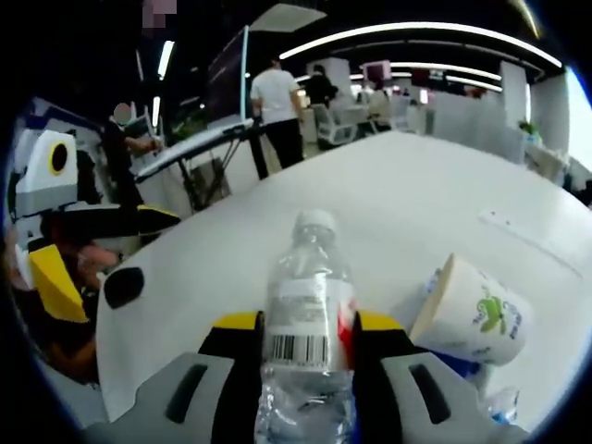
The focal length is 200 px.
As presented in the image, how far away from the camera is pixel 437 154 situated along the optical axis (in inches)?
18.83

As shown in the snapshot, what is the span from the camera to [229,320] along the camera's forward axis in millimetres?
85

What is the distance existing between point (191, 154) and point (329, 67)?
205.40 inches

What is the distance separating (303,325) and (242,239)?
8.28 inches

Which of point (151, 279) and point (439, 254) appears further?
point (151, 279)

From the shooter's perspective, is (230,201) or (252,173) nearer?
(230,201)

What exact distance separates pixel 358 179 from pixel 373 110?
2.405m

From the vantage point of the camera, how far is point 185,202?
4.530 ft

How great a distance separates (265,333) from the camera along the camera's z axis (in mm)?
88

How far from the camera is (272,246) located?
0.250 meters

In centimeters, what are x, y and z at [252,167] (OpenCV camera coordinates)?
(-47.5, -51.9, 167.5)

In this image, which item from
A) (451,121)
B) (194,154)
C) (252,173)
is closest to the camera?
(194,154)

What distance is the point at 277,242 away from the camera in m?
0.254

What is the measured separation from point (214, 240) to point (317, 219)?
205mm

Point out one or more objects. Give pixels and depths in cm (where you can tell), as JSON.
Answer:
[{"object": "white table", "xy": [416, 185], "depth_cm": 32.5}, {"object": "white shirt", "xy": [277, 106]}, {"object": "clear plastic water bottle", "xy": [308, 324]}, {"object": "crumpled clear-and-blue wrapper", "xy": [499, 401]}, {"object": "paper cup", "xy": [470, 314]}]

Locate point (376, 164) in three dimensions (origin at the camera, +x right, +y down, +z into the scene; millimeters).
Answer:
(173, -149, 439)

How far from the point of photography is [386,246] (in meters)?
0.215

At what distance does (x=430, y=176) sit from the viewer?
351mm
